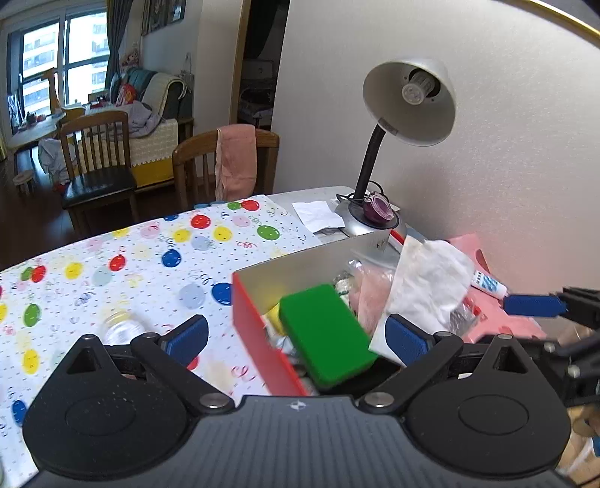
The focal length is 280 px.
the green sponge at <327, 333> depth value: 274 millimetres.
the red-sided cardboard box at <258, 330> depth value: 293 millimetres.
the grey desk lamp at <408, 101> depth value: 351 millimetres.
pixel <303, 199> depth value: 688 millimetres.
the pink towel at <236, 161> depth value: 1019 millimetres.
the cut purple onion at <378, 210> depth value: 565 millimetres.
